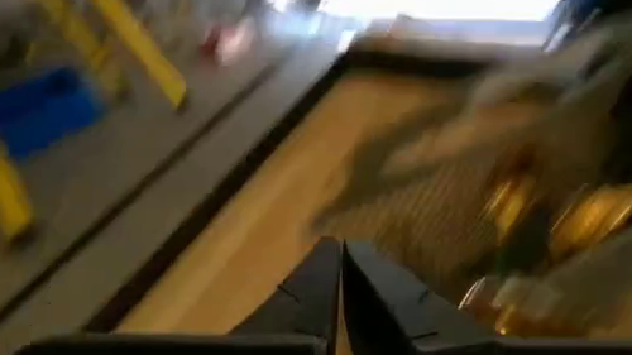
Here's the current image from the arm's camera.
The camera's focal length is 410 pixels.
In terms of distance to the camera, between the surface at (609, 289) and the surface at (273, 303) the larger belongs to the surface at (609, 289).
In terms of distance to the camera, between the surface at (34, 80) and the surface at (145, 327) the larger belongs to the surface at (34, 80).
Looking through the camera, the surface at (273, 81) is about 2.23 metres away.
